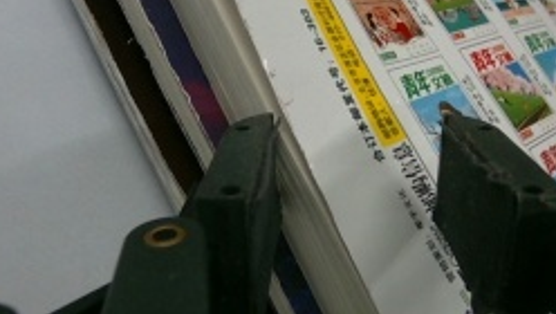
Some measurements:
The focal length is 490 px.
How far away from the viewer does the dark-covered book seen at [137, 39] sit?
Its depth is about 13.5 centimeters.

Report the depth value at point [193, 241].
6.9 centimeters from the camera.

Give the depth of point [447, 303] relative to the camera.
Close to 11.1 centimeters.

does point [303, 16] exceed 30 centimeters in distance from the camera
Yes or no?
no

